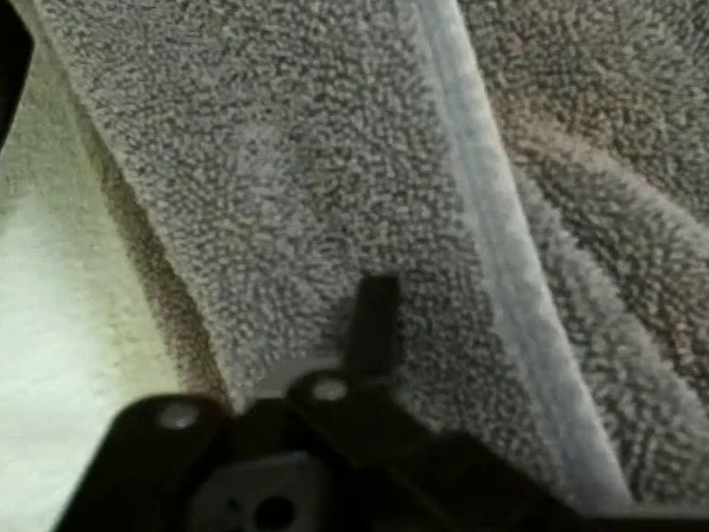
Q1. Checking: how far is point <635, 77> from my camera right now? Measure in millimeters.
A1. 171

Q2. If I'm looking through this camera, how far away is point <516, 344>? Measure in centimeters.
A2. 14.0

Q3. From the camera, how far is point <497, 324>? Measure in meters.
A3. 0.142

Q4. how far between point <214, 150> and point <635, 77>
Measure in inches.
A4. 3.4

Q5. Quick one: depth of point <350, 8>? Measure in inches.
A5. 6.8

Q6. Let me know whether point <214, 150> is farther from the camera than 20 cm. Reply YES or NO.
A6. NO

